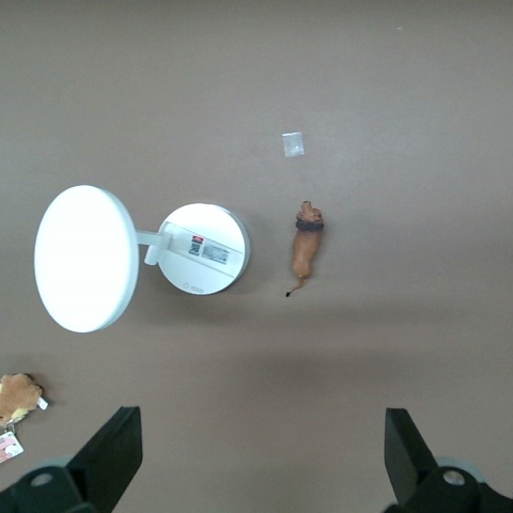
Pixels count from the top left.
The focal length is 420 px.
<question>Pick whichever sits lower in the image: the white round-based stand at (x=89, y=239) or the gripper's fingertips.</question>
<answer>the gripper's fingertips</answer>
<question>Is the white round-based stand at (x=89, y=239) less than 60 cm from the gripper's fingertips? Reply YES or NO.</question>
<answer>YES</answer>
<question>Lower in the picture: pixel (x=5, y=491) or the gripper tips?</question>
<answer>pixel (x=5, y=491)</answer>
